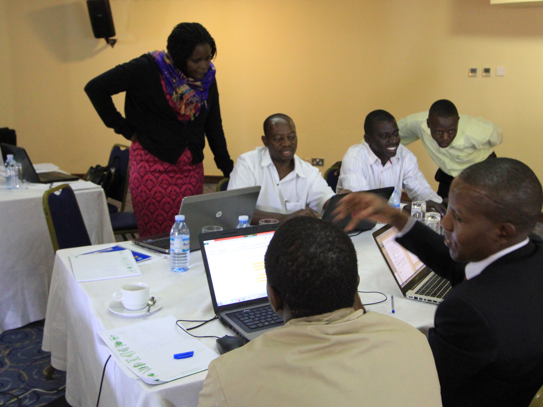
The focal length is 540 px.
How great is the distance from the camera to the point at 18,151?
4062 mm

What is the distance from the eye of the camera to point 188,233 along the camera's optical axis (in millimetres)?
2228

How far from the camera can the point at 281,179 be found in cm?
317

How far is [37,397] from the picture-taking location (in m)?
2.61

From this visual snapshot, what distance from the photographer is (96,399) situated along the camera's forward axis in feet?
5.81

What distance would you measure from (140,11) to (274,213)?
18.7 ft

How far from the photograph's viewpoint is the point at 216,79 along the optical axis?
293 inches

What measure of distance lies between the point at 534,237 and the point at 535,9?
501 cm

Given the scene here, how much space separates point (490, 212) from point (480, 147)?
3.05m

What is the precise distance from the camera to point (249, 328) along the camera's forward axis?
167 cm

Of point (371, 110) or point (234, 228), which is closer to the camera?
point (234, 228)

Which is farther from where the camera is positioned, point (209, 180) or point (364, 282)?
point (209, 180)

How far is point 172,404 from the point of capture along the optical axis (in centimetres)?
137

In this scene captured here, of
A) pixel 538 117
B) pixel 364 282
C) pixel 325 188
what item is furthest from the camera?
pixel 538 117

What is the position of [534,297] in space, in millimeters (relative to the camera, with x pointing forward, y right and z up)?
(1376, 679, -243)

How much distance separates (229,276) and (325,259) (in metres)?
0.85

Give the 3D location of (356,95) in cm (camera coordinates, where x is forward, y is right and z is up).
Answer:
(706, 112, 142)

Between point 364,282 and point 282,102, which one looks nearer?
point 364,282

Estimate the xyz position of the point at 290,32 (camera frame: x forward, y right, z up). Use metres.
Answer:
(7.23, 0.26, 2.30)

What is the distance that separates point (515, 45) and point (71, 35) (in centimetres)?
576

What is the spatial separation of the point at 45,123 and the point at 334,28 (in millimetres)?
4221

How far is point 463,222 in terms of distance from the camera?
1532 mm

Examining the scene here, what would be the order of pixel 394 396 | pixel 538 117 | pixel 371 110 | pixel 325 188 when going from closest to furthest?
pixel 394 396
pixel 325 188
pixel 538 117
pixel 371 110
